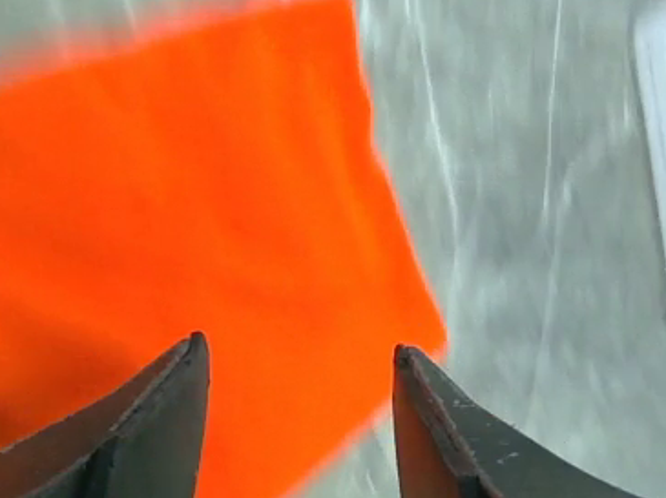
1. From where this photo was taken, how far away is point (260, 216)?
1: 31.1 cm
2: 17.7 cm
1
2. Quick one: depth of point (185, 289)?
1: 49.5 cm
2: 28.0 cm
3: 87.4 cm
2
3. How far does the camera sit from point (177, 130)?
1: 18.6 cm
2: 29.5 cm
2
